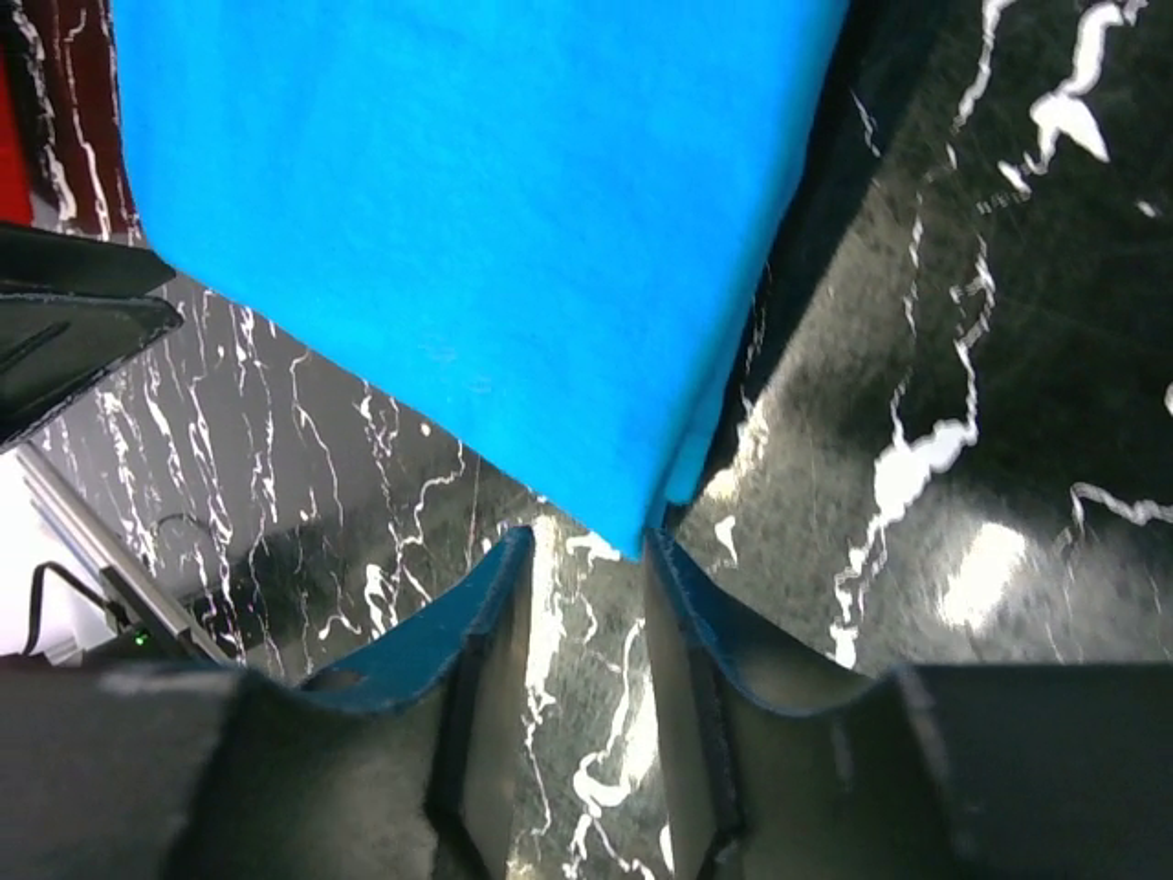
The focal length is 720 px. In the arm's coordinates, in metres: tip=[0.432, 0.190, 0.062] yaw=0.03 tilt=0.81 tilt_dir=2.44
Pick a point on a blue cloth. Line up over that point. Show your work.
Blue cloth: at (510, 206)
Where the gripper would land: (689, 478)
Offset right in the image ≈ -0.041 m
Offset up in the image ≈ 0.065 m
Image right, in the arm's axes = (cos(yaw), sin(yaw)) = (cos(0.03), sin(0.03)) = (1.000, 0.030)
Image up, in the arm's axes = (-sin(yaw), cos(yaw)) = (-0.030, 1.000)
Move = offset right * image right + offset up * image up = -0.041 * (1.000, 0.030) + 0.065 * (-0.030, 1.000) = (-0.043, 0.064) m
New position = tip + move = (0.432, 0.190) + (-0.043, 0.064) = (0.389, 0.254) m
Distance to move = sqrt((-0.043)^2 + 0.064^2) = 0.077 m
Already lined up (within 0.02 m)? 0.077 >= 0.02, so no
